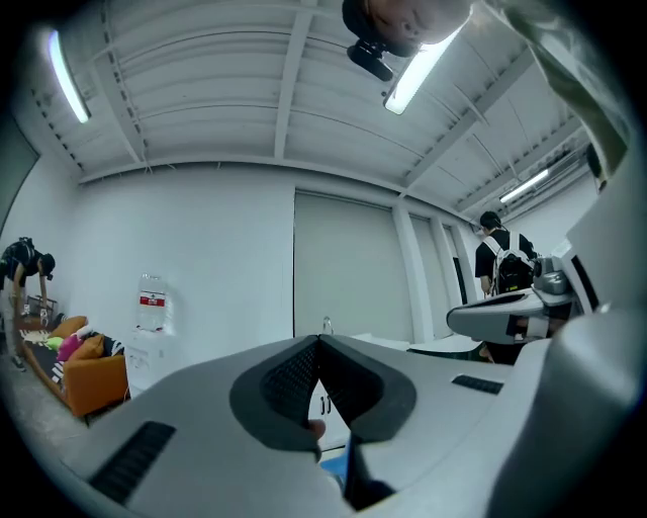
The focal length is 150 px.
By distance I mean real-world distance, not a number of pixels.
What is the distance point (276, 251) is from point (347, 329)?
3.284 ft

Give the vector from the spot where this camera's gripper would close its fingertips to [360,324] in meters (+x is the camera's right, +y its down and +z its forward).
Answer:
(0.388, 0.607, 1.354)

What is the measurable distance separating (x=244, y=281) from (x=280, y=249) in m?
0.421

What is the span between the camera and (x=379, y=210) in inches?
82.13

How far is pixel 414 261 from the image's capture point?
1.809 m

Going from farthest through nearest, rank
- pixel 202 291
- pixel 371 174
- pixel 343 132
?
pixel 371 174 > pixel 343 132 > pixel 202 291

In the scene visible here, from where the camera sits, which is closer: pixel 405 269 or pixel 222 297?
pixel 222 297

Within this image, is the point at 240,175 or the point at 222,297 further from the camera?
the point at 240,175

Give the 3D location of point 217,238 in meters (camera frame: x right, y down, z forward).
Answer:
(-0.912, -0.190, 1.182)

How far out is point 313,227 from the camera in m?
1.650

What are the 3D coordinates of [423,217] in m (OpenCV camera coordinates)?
(1.816, -0.768, 2.384)

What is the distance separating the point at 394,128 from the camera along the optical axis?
4.035 feet

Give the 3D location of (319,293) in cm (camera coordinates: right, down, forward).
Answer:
(-1.7, 32.7, 143.5)

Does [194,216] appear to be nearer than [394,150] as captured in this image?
Yes

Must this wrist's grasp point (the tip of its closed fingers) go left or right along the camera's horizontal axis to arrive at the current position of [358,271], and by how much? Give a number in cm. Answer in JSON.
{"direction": "right", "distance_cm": 39.7}

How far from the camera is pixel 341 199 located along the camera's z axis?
1895mm

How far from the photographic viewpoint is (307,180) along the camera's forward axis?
5.444 feet

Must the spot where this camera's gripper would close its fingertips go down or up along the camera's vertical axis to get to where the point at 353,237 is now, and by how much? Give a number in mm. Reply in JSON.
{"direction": "up", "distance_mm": 322}

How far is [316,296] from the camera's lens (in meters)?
1.416

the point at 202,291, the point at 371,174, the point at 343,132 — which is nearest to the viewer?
the point at 202,291

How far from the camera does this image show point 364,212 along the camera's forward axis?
196.4 centimetres

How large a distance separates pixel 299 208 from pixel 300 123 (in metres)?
0.897

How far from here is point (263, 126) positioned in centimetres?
117.7

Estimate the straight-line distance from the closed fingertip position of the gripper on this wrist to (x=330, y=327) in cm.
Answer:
116.2

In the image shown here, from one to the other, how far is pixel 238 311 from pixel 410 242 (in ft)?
6.996

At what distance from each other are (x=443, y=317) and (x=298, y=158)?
9.630 ft

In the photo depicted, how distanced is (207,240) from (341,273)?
1.313 meters
